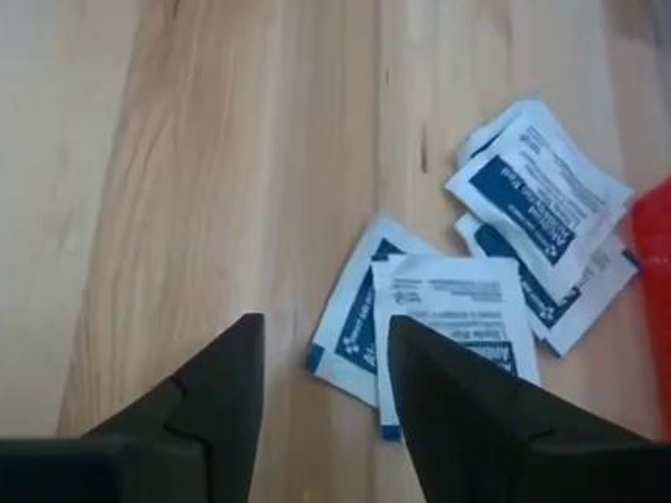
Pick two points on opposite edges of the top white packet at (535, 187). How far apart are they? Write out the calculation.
Physical size ≈ 5.1 cm
Edges: (489, 143), (598, 248)
Size in the image = √((598 − 489)² + (248 − 143)²) = 151 px
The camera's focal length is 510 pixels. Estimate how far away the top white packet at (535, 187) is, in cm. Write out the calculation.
Depth = focal length × physical size / size in the image = 510 × 5.1 / 151 = 17.2 cm
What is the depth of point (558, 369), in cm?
15.2
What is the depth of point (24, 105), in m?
0.134
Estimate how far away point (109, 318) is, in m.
0.124
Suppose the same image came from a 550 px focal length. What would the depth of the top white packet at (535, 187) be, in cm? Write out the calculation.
Depth = focal length × physical size / size in the image = 550 × 5.1 / 151 = 18.6 cm
